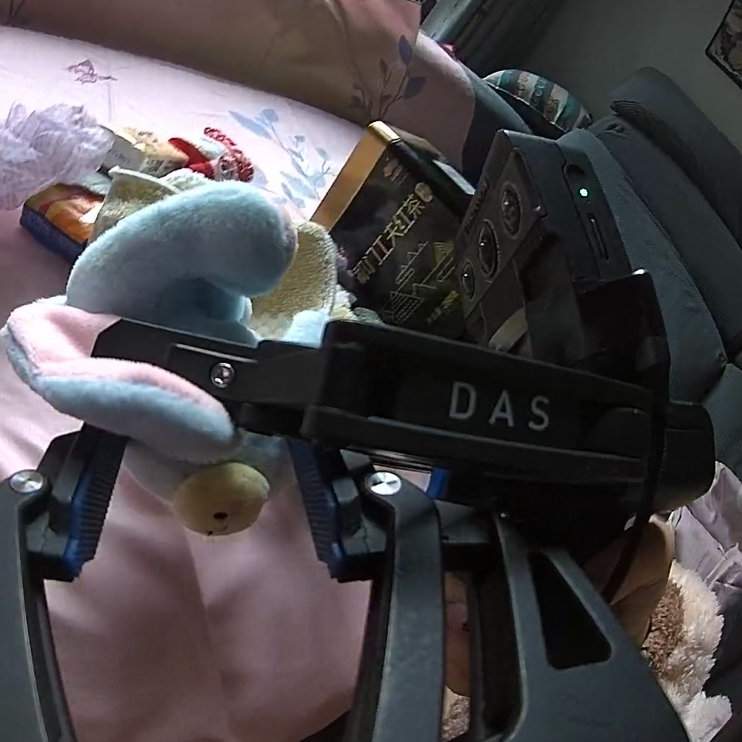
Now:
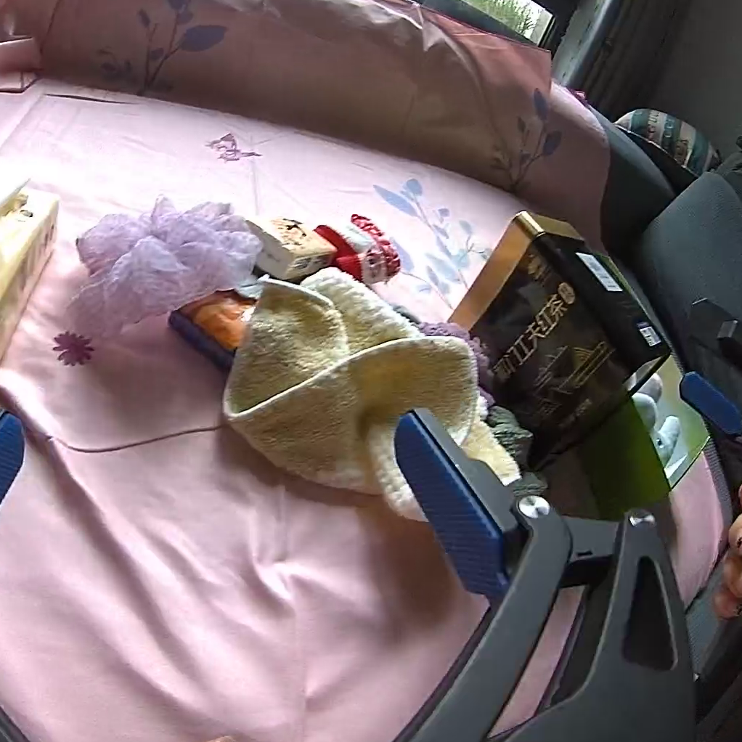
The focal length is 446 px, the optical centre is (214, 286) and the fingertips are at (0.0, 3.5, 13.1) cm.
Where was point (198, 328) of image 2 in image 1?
[49, 224]
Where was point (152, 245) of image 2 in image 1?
[5, 135]
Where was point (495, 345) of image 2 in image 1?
[353, 251]
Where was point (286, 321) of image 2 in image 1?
[135, 208]
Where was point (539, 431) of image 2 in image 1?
[404, 326]
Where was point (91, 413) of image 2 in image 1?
out of view
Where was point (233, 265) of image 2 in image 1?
[84, 156]
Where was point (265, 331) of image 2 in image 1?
[114, 218]
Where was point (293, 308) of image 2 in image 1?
[143, 197]
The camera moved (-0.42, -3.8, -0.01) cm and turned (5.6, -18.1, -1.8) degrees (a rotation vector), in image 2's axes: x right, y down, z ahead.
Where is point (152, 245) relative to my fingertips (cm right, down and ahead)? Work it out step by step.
Match in image 1: (5, 135)
Lens distortion: too large to triangulate
Estimated depth ~ 23.8 cm
Right of the camera = (x - centre x) * depth / focal length = (152 - 214) * 23.8 / 446 = -3.3 cm
Down from the camera = (y - centre y) * depth / focal length = (245 - 286) * 23.8 / 446 = -2.2 cm
From the fingertips = (right, down, depth) - fingertips = (-3.3, -2.2, 23.8) - (0.0, 3.5, 13.1) = (-3.3, -5.7, 10.7) cm
Between the fingers? no
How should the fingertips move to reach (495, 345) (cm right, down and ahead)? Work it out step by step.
Match in image 1: (353, 251)
Lens distortion: too large to triangulate
Estimated depth ~ 28.3 cm
Right of the camera ~ 21.0 cm
Down from the camera ~ 4.5 cm
From the fingertips = (right, down, depth) - fingertips = (21.0, 4.5, 28.3) - (0.0, 3.5, 13.1) = (21.0, 1.0, 15.2) cm
Between the fingers? no
